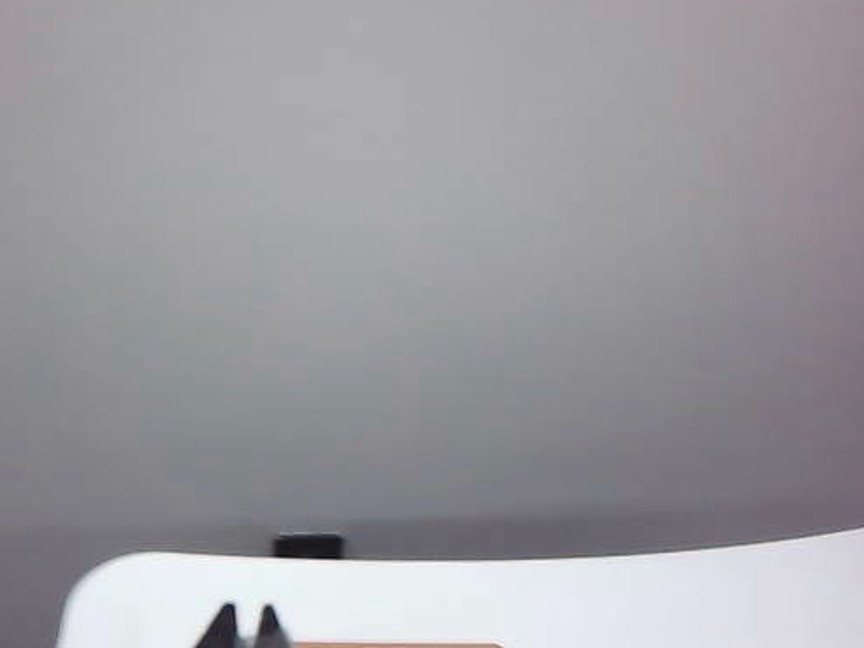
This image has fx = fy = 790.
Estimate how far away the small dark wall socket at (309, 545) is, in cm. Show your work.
True size ≈ 8.7 cm
Edge pixels: (273, 545), (343, 545)
Size in the image = 343 - 273 = 70 px
Depth = focal length × true size / size in the image = 790 × 8.7 / 70 = 98.2 cm
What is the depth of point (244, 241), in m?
0.79
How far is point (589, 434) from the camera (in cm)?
95.5
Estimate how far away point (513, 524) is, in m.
1.00
